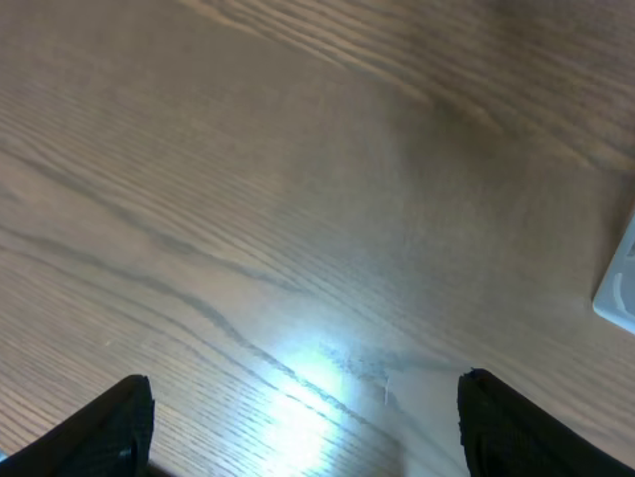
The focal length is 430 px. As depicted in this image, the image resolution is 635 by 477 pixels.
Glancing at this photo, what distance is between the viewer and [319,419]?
1.164 feet

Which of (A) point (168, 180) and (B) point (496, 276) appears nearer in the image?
(B) point (496, 276)

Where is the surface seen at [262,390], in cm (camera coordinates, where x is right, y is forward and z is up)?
(-4.6, 36.3, -12.8)

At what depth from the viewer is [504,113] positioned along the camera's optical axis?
0.335 meters

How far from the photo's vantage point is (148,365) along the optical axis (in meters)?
0.380

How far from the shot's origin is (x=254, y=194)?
36.7 cm

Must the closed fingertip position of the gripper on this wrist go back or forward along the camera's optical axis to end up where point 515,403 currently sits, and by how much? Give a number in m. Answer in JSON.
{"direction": "back", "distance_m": 0.020}

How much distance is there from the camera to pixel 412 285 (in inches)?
13.58

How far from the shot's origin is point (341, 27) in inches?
14.07

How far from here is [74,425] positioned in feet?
0.228

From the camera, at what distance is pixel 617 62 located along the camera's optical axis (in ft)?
1.059

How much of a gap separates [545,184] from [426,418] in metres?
0.206

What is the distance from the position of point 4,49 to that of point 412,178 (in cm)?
40.2

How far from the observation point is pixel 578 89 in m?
0.327

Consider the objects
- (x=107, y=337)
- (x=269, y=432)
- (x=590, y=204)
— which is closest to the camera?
(x=590, y=204)

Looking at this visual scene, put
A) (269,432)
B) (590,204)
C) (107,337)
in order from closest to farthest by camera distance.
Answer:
(590,204) → (269,432) → (107,337)

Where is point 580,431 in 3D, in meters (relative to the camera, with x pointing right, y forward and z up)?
(0.201, 0.323, -0.147)

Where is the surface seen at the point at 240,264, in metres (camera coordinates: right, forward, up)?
(-0.066, 0.368, -0.022)

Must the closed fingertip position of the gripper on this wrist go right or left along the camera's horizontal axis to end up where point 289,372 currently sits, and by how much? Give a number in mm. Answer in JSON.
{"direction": "left", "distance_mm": 24}

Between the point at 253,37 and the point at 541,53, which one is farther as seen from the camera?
the point at 253,37

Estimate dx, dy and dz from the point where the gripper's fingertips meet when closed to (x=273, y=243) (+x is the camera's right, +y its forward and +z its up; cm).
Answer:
(-3.7, 26.8, 3.0)

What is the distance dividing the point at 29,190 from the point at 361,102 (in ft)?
1.039

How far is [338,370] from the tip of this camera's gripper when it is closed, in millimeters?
269

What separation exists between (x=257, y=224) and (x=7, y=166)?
0.828 ft

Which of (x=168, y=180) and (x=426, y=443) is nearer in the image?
(x=426, y=443)

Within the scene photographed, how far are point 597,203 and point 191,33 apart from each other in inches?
14.32

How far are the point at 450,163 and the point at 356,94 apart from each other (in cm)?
9.5
